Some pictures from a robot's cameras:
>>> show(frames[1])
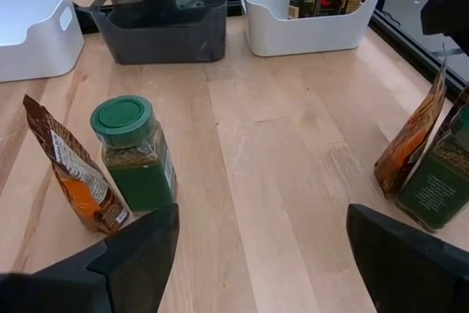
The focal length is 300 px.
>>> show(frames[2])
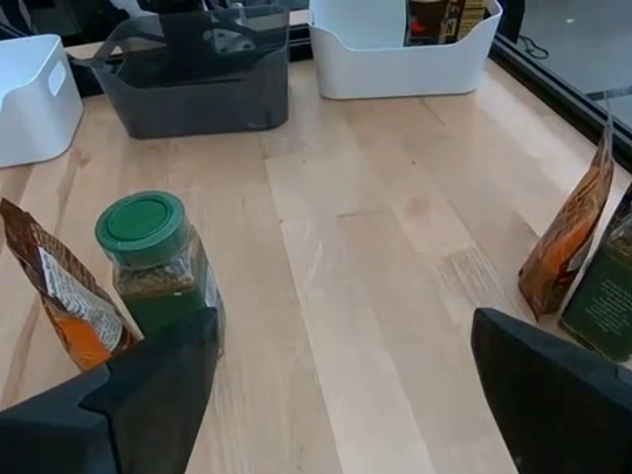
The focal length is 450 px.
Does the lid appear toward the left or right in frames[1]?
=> left
